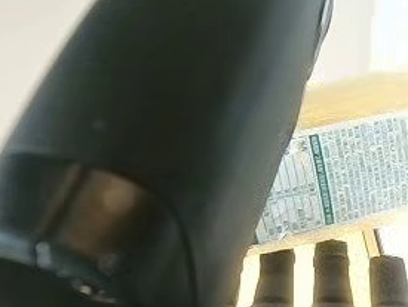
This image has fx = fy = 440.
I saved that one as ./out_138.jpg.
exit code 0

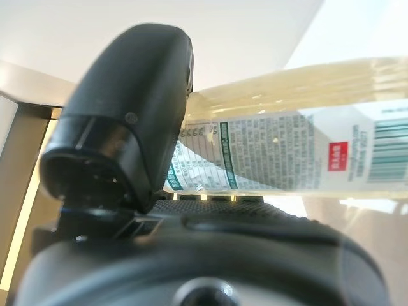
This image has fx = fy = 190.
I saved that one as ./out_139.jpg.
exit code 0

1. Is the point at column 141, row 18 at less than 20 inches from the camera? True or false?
true
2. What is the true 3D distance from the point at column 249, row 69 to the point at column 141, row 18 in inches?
A straight line from the point at column 249, row 69 to the point at column 141, row 18 would be 7.3 inches long.
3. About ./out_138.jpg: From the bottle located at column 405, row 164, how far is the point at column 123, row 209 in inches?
The point at column 123, row 209 lies at a distance from the bottle located at column 405, row 164 of about 5.9 inches.
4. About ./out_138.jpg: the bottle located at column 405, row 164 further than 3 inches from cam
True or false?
true
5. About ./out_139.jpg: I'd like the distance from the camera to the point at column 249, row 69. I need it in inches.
The point at column 249, row 69 lies at roughly 12.9 inches from the camera.
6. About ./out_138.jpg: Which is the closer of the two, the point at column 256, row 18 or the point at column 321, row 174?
Checking the point at column 256, row 18 against the point at column 321, row 174, the one with less depth is the point at column 256, row 18.
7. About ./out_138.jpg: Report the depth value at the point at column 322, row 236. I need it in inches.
The photo places the point at column 322, row 236 at a depth of 6.4 inches.
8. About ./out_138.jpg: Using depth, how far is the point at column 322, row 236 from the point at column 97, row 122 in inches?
The segment joining the point at column 322, row 236 and the point at column 97, row 122 has a length of 5.0 inches.
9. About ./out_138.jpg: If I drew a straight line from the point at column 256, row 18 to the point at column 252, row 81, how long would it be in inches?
Going straight from the point at column 256, row 18 to the point at column 252, row 81 covers 0.4 inches.
